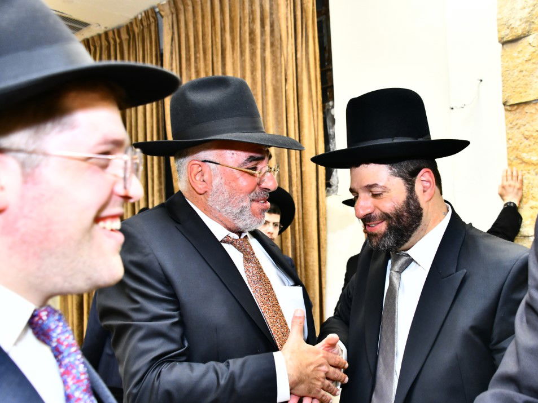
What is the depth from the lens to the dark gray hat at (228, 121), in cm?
128.0
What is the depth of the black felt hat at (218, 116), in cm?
128.0
